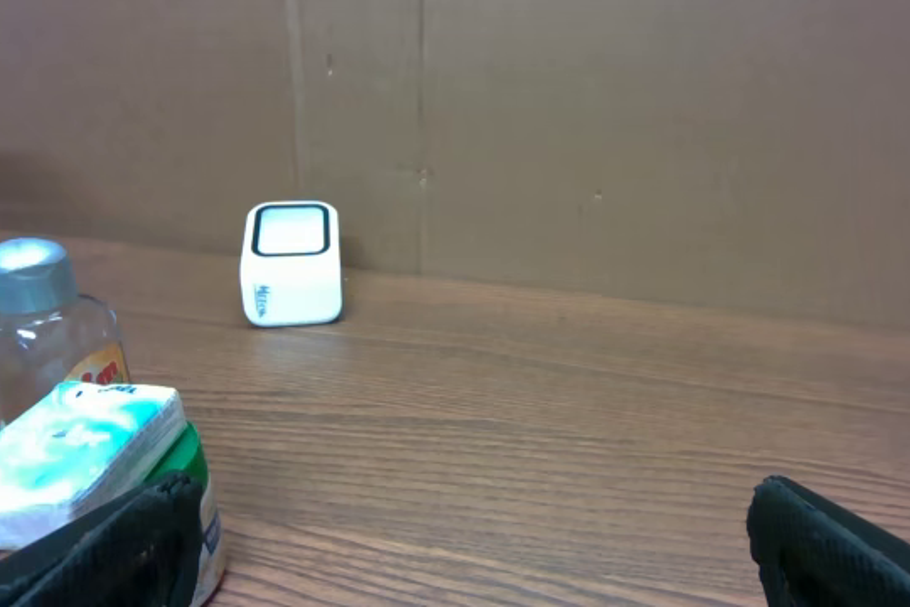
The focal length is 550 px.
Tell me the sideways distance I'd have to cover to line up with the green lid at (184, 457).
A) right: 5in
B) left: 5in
B)
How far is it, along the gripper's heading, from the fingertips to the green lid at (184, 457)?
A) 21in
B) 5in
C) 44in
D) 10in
B)
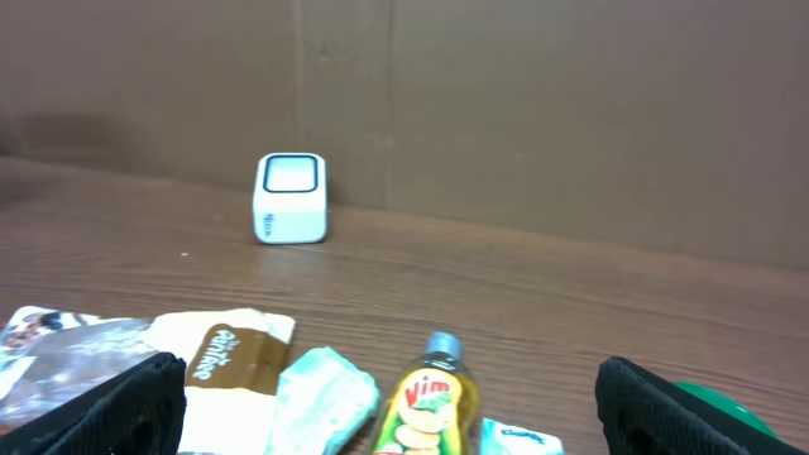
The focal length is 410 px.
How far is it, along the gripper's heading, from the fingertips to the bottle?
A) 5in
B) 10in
A)
